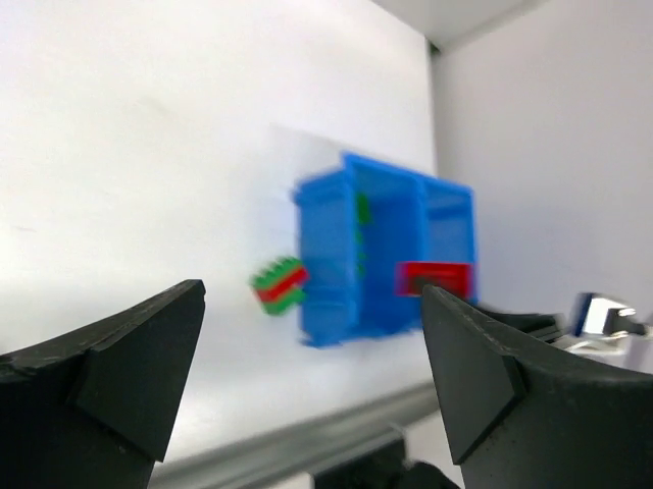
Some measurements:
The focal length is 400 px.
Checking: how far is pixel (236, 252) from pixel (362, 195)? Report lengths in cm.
22.7 cm
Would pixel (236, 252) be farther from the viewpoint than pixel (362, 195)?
no
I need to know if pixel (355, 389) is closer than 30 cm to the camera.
no
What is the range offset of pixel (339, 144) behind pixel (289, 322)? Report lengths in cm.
9.5 cm
